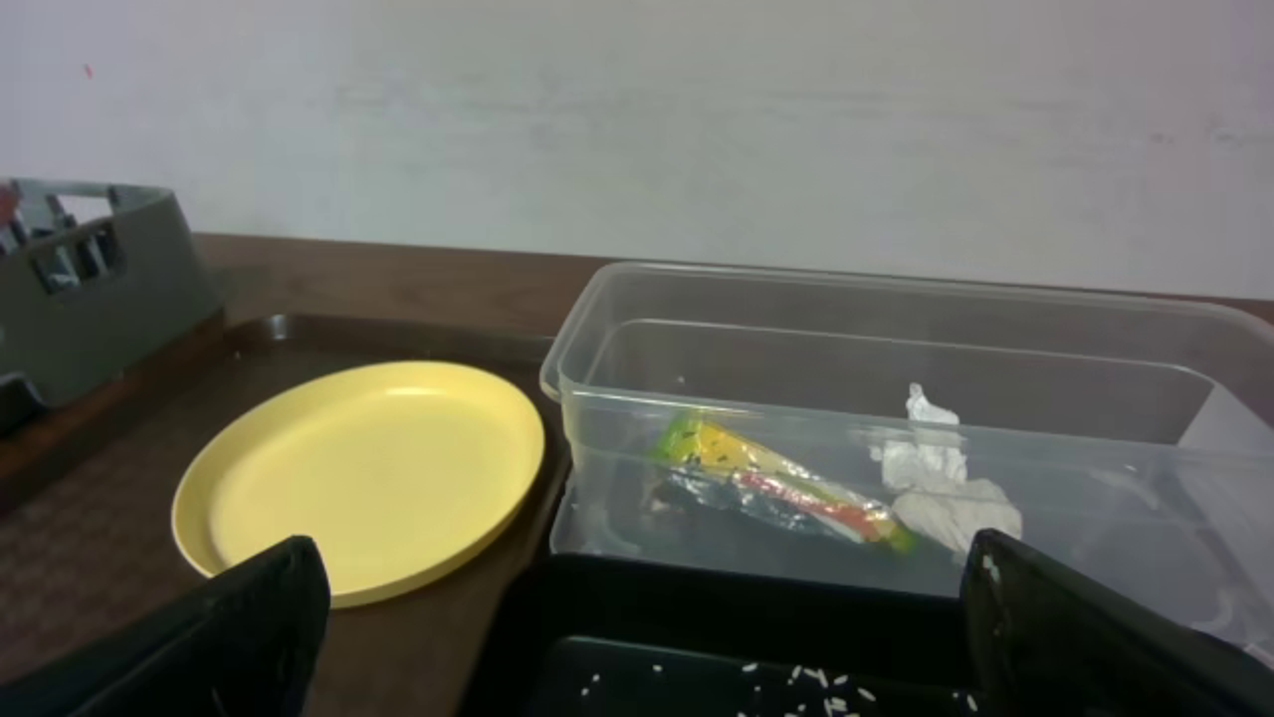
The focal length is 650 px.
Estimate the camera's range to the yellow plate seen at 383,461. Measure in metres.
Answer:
It's 0.365 m away.
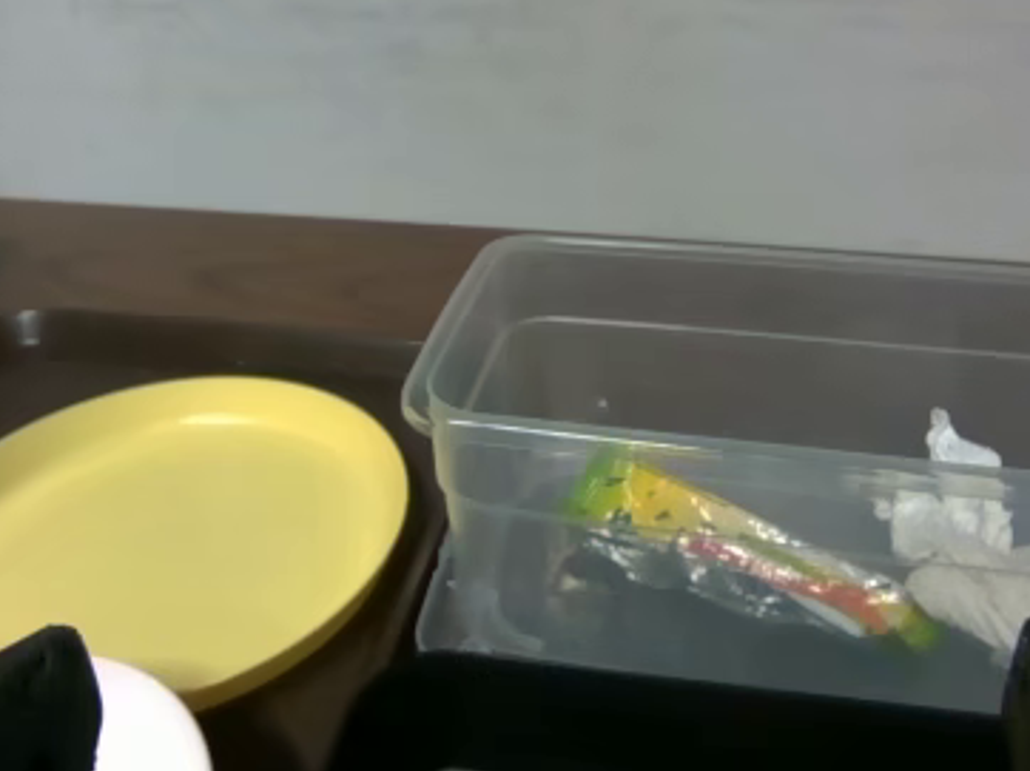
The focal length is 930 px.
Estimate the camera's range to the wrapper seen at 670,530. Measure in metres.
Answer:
It's 0.277 m away.
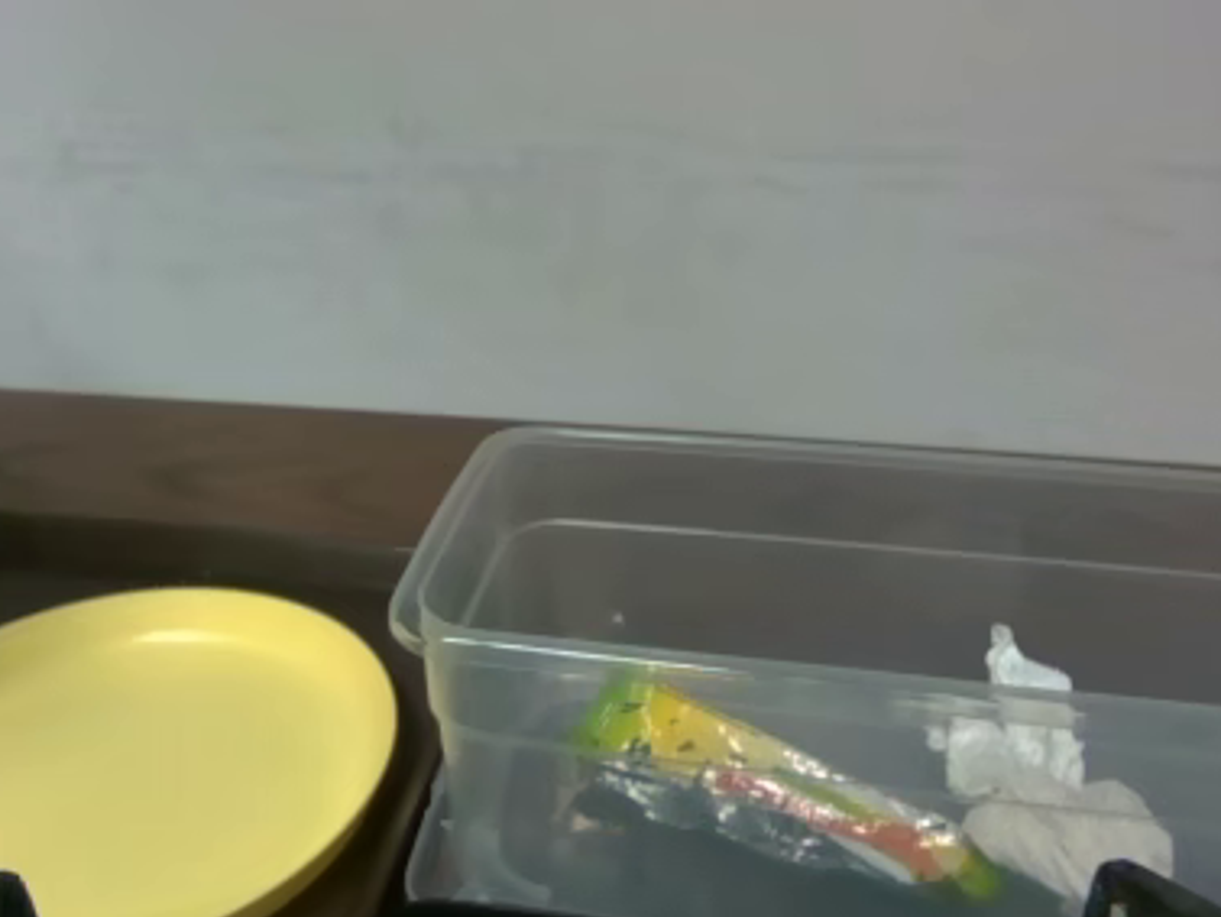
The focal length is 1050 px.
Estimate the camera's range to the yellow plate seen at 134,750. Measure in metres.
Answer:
It's 0.365 m away.
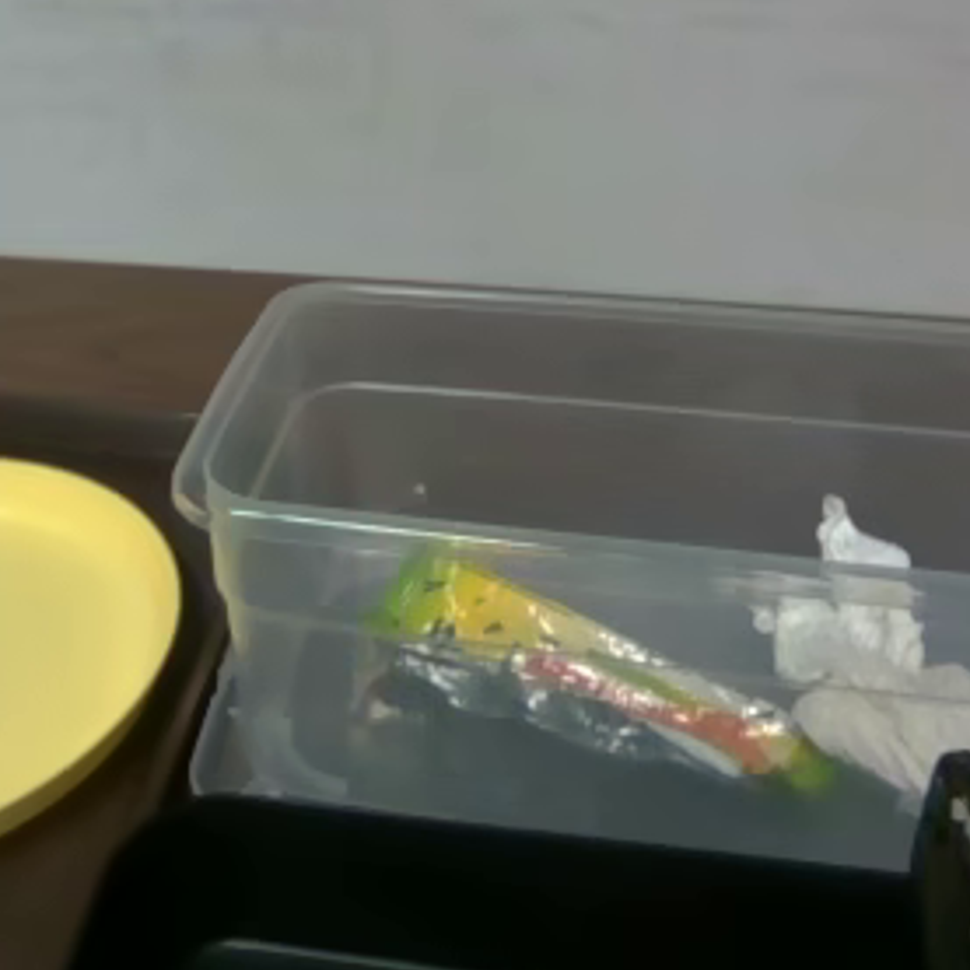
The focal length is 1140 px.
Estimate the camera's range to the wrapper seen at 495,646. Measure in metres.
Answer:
It's 0.278 m away.
